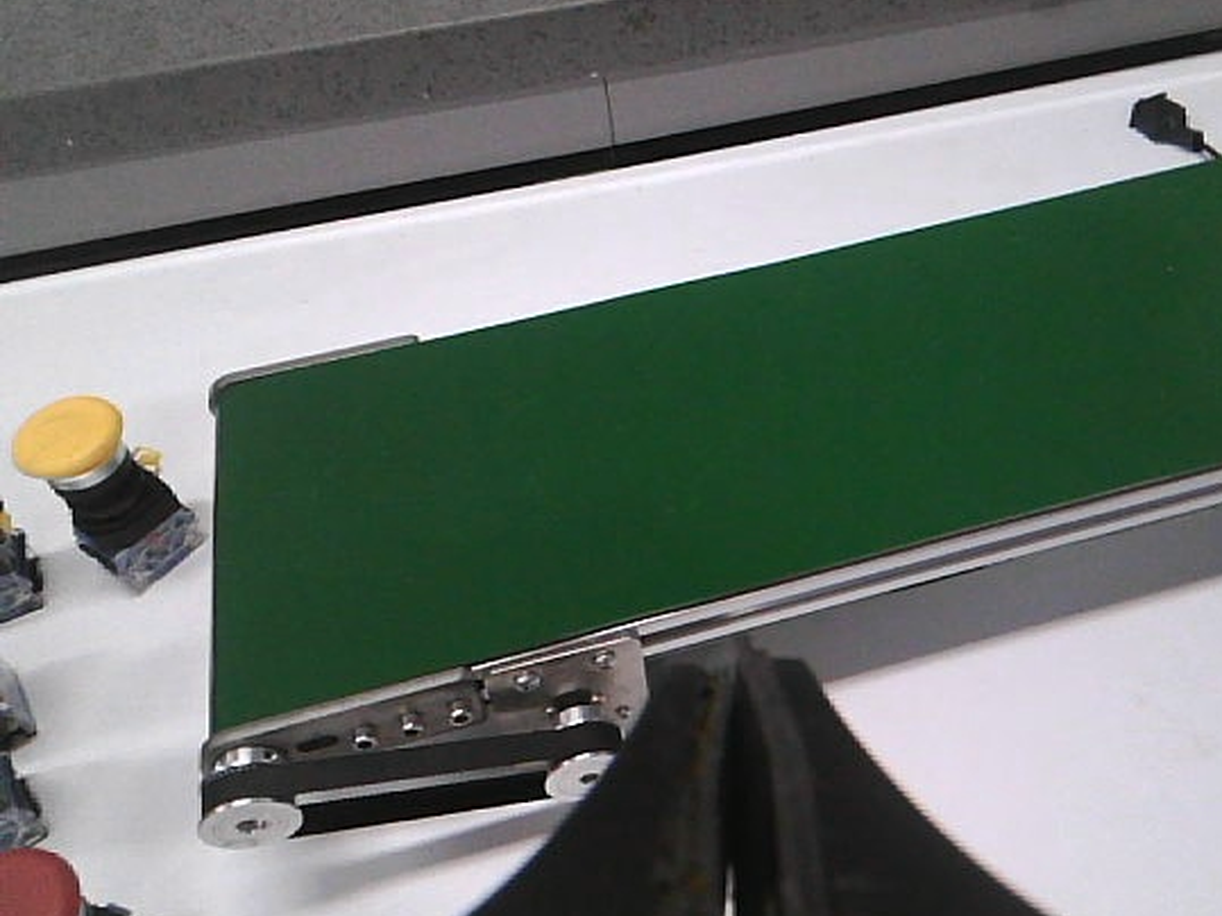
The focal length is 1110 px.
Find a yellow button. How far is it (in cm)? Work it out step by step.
Pixel: (69, 438)
Opposite edges: (17, 437), (121, 437)
Apparent size = 121 - 17 = 104 px
Actual size ~ 3.7 cm
Depth = focal length * actual size / apparent size = 1110 * 3.7 / 104 = 39.5 cm
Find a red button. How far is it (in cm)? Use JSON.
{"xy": [41, 903], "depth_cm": 29.2}
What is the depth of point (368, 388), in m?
0.415
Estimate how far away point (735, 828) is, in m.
0.109
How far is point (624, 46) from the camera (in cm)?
56.1
